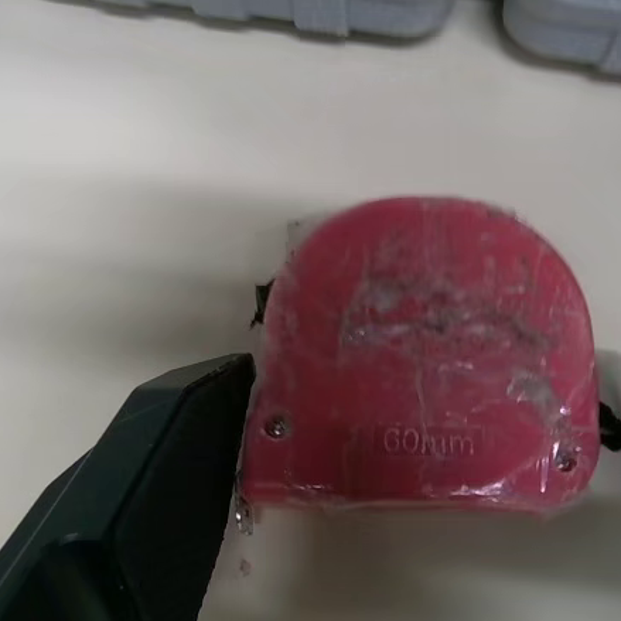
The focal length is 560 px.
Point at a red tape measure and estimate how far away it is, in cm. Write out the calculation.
Position in the image: (427, 374)
Edge pixels: (263, 350), (592, 356)
Size in pixels = √((592 − 263)² + (356 − 350)²) = 329 px
Physical size ≈ 5.3 cm
Distance from the camera = focal length × physical size ÷ size in pixels = 560 × 5.3 ÷ 329 = 9.0 cm
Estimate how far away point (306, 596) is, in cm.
8.9
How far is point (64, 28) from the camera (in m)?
0.13
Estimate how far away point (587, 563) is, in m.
0.09
